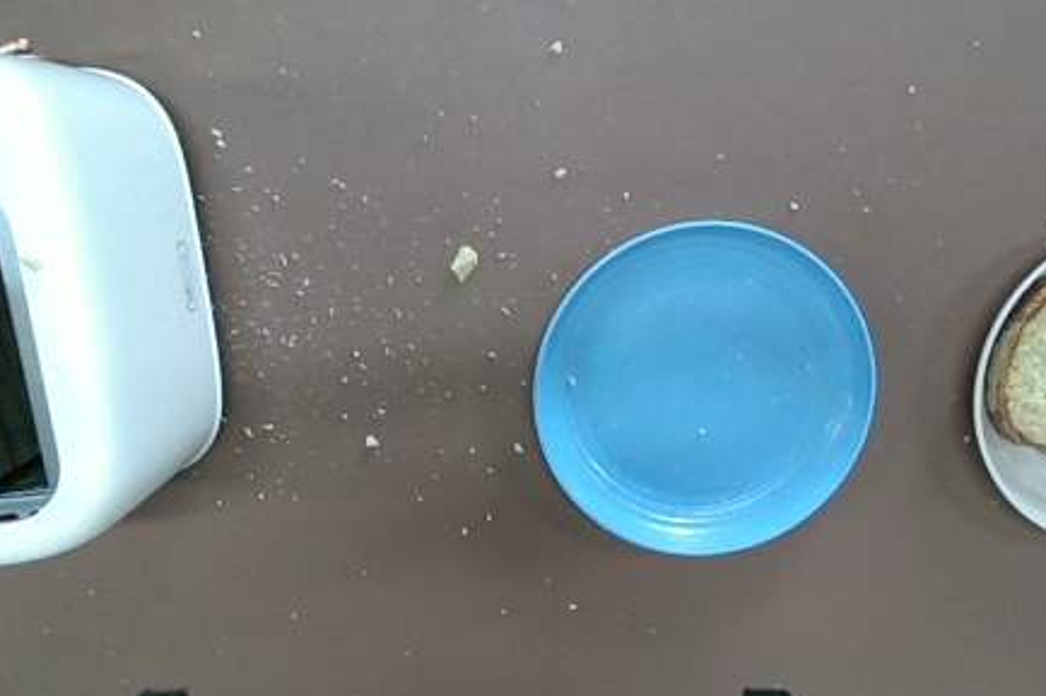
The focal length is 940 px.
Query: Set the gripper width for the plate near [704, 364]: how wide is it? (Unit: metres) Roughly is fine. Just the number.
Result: 0.20
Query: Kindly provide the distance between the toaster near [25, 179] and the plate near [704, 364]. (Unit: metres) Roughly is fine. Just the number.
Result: 0.36
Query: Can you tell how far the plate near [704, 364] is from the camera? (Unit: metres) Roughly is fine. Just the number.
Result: 0.55
